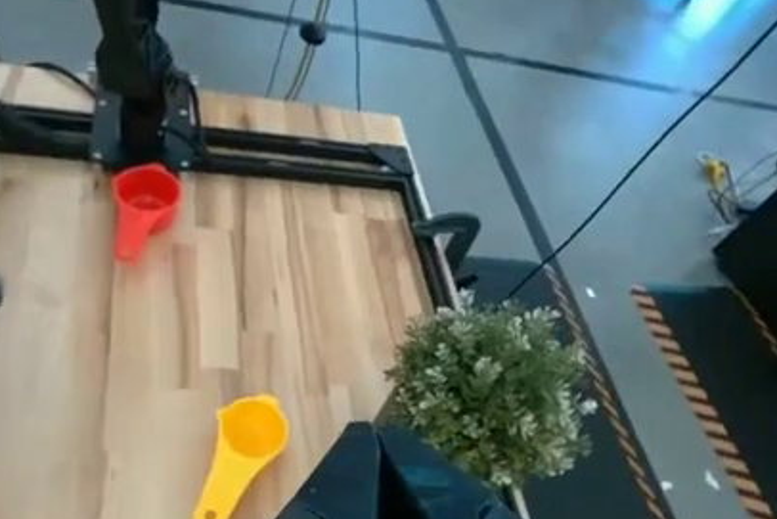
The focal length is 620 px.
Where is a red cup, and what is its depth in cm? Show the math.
Location: (148, 198)
Edges: (117, 214), (176, 211)
Apparent span = sqrt((176 - 117)^2 + (214 - 211)^2) = 59 px
True span ≈ 6.6 cm
Distance = focal length * true span / apparent span = 620 * 6.6 / 59 = 69.4 cm
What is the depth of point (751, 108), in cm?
354.1
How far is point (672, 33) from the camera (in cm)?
391.5
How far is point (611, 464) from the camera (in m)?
1.804
